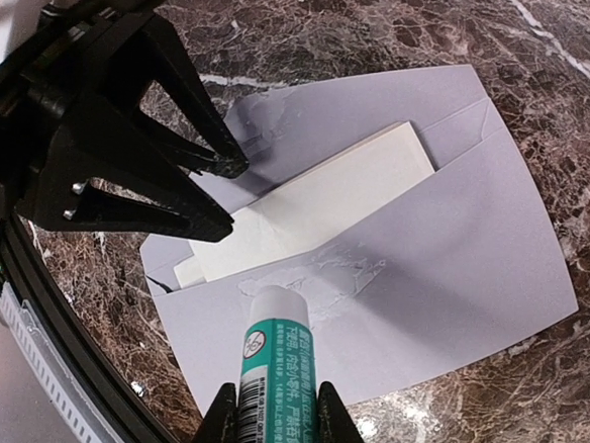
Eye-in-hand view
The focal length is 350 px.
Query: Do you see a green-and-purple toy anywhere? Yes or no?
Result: No
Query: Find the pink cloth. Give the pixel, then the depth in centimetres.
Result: Pink cloth not visible
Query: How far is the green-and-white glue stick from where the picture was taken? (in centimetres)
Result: 8.9 centimeters
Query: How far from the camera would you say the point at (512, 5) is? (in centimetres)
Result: 13.6 centimeters
